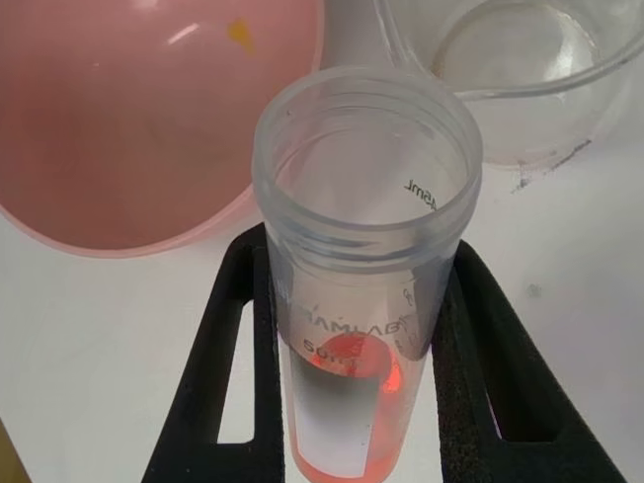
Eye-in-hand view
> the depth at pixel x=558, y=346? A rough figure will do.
0.25 meters
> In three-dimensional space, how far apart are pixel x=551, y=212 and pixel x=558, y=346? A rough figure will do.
0.05 meters
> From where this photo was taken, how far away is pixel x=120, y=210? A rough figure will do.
0.27 meters
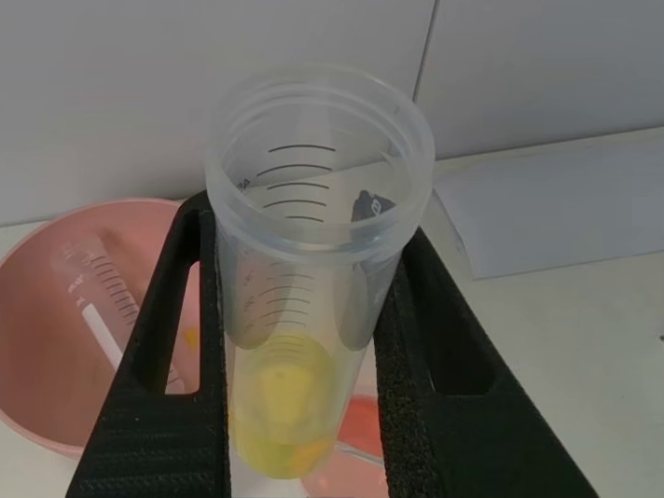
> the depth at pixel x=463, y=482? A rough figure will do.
0.07 meters
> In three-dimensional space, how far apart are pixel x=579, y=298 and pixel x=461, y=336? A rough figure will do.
0.35 meters
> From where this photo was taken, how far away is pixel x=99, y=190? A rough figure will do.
0.41 meters
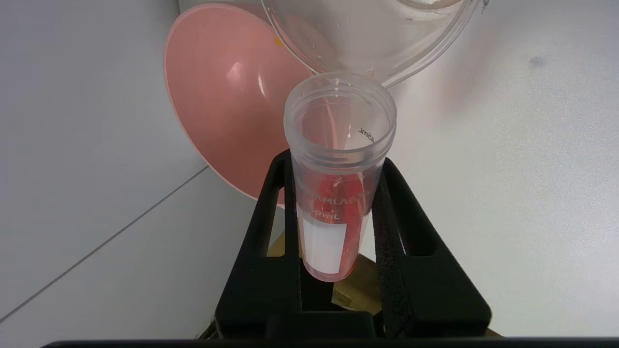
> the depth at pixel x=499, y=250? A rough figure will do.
0.26 meters
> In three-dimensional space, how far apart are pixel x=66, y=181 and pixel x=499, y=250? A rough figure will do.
0.38 meters
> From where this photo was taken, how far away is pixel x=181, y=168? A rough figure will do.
0.40 meters
